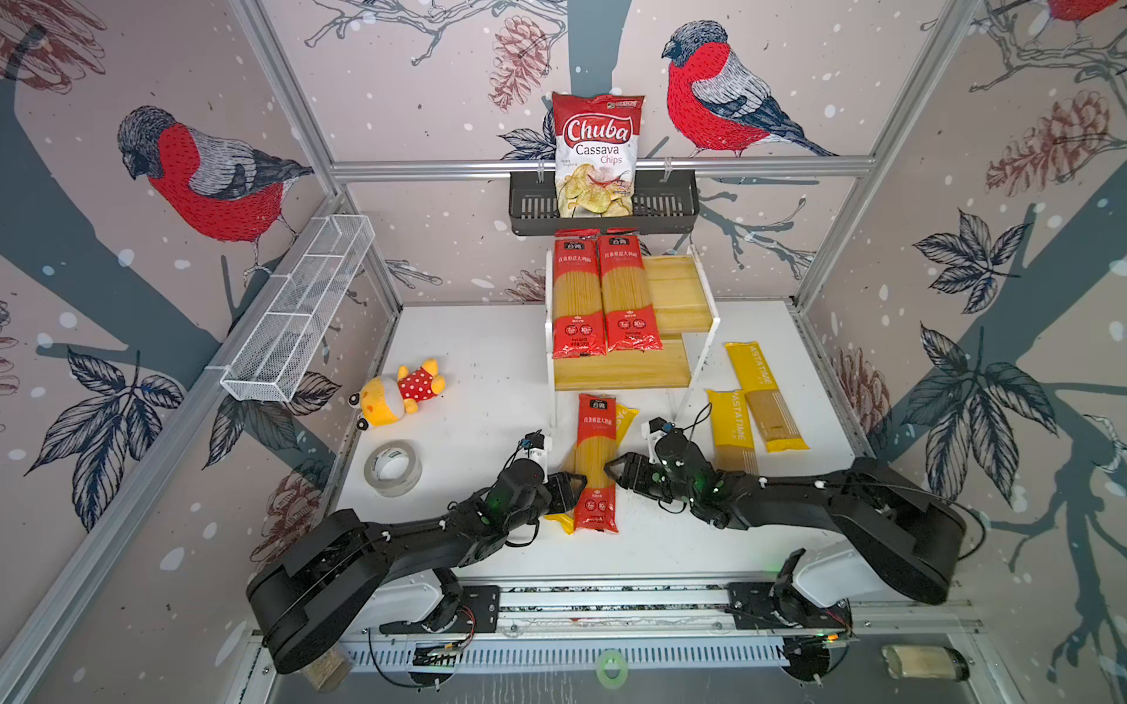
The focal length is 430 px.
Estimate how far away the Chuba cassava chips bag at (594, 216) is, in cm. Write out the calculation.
Actual size ≈ 14.7 cm
Edges: (559, 216), (628, 216)
Size in pixels = 628 - 559 = 69 px
Distance from the camera = focal length · actual size / size in pixels = 430 · 14.7 / 69 = 91.6 cm
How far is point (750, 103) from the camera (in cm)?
88.1
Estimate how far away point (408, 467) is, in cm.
87.6
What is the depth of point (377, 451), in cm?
90.2
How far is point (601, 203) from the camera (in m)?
0.885
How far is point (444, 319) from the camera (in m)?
1.231
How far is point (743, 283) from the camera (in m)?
1.224
